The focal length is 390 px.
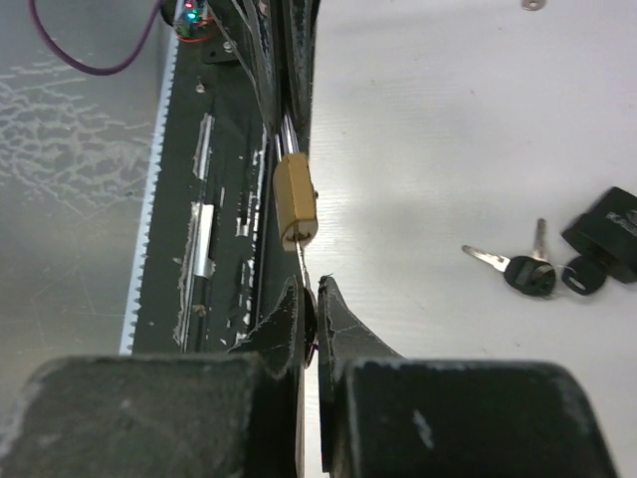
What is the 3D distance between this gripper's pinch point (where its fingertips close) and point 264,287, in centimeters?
20.9

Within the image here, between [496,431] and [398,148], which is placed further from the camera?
[398,148]

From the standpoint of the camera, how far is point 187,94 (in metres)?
0.411

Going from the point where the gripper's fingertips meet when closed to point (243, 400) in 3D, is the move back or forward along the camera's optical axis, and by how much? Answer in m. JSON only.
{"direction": "back", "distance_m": 0.117}

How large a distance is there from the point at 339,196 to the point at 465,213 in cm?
10.8

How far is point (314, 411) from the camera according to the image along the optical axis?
7.4 cm

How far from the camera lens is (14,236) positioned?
421 mm

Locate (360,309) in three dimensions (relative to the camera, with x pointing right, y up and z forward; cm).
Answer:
(3.5, -5.7, 32.4)

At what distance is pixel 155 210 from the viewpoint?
38.7 cm

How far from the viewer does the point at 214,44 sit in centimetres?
41.2

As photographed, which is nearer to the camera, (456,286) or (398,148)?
(456,286)

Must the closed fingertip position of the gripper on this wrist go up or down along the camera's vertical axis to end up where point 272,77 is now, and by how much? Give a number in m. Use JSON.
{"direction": "up", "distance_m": 0.075}

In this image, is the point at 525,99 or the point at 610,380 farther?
the point at 525,99

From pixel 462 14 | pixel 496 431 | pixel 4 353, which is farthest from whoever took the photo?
pixel 4 353

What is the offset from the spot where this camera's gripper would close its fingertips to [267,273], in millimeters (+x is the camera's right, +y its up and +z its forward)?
(-45, -13, 204)

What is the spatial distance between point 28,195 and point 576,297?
21.50 inches

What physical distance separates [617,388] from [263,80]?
1.018 ft

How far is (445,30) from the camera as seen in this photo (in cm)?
36.6

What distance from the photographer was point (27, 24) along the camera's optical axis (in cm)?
50.0

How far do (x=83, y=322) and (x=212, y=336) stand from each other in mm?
140

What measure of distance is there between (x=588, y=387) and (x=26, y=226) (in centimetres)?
54.7

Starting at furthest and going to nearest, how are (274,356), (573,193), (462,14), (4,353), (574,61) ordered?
(4,353) > (462,14) > (574,61) > (573,193) > (274,356)

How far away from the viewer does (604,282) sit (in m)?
0.271

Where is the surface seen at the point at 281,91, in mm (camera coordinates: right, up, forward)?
(-14, 54, 141)

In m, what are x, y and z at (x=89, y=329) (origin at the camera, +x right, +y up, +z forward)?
(-0.222, -0.086, 0.374)

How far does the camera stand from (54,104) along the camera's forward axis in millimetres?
455

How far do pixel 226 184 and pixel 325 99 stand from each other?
0.420ft
